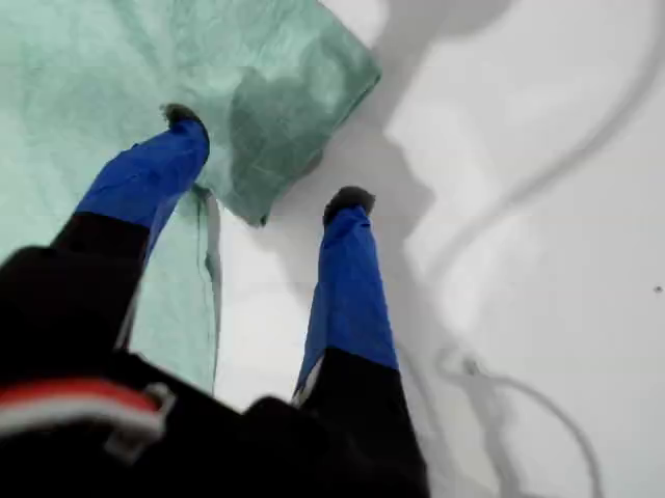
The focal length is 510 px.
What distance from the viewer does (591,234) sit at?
0.166 m

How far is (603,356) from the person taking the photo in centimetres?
18.0

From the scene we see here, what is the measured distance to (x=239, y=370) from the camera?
0.294m

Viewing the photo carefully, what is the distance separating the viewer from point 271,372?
0.929 ft

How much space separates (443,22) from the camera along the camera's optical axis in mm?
159

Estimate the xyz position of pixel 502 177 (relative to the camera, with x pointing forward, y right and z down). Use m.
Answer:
(0.173, 0.059, -0.024)

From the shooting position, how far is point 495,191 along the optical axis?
177 mm

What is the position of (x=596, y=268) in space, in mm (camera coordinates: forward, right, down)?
(170, 88, 6)

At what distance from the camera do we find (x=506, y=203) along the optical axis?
0.176 metres

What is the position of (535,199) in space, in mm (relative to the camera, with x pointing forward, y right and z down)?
(170, 69, -17)

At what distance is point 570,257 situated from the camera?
17.2 centimetres

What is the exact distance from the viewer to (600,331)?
0.581ft
